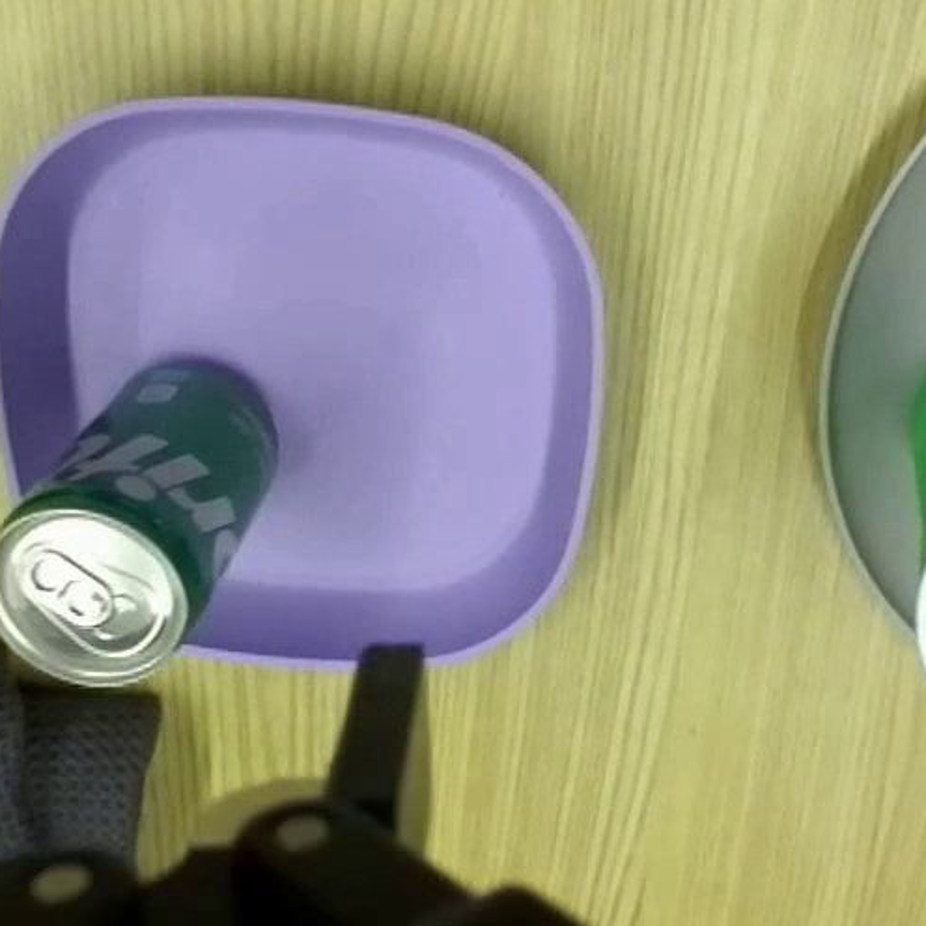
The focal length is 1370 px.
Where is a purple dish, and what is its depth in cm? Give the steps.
Pixel: (307, 241)
Edge pixels: (296, 101), (296, 665)
Apparent size = 665 - 101 = 564 px
True size ~ 18.4 cm
Depth = focal length * true size / apparent size = 1370 * 18.4 / 564 = 44.7 cm
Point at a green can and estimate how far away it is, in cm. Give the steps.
Pixel: (124, 531)
Edge pixels: (58, 465), (218, 578)
Apparent size = sqrt((218 - 58)**2 + (578 - 465)**2) = 196 px
True size ~ 5.1 cm
Depth = focal length * true size / apparent size = 1370 * 5.1 / 196 = 35.6 cm
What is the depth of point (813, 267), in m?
0.42
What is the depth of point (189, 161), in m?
0.41
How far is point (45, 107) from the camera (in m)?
0.40
